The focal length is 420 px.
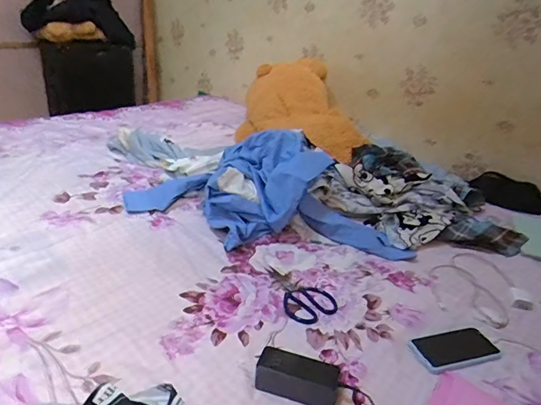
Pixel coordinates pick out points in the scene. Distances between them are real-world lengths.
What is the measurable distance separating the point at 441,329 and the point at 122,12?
2.33m

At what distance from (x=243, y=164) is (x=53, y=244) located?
508 millimetres

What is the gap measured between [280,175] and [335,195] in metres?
0.20

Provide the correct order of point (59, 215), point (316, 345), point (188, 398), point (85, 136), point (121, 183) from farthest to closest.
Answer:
point (85, 136)
point (121, 183)
point (59, 215)
point (316, 345)
point (188, 398)

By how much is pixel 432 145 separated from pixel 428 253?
636 millimetres

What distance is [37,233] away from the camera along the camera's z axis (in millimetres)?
996

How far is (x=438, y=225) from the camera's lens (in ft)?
3.77

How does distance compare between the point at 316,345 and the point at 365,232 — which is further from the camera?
the point at 365,232

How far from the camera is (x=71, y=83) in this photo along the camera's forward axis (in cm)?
222.0

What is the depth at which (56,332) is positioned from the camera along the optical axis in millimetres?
732

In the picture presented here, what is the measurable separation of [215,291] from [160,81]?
81.37 inches

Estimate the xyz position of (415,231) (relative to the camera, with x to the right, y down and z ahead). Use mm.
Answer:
(399, 80, 1162)

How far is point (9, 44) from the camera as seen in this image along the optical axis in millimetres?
2097

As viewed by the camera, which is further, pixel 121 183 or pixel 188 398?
pixel 121 183

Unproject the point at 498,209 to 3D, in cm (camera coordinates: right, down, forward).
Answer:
(74.6, 2.4, 138.4)

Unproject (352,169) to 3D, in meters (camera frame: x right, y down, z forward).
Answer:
(0.244, -0.097, 1.259)

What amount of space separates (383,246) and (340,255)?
0.13 m

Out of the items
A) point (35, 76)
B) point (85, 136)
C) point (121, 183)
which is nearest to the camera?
point (121, 183)

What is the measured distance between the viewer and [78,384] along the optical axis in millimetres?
644

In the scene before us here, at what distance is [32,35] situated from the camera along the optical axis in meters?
2.11

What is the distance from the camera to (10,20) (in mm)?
2049

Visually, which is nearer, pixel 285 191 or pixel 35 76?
pixel 285 191

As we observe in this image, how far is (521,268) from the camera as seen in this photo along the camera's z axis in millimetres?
1084
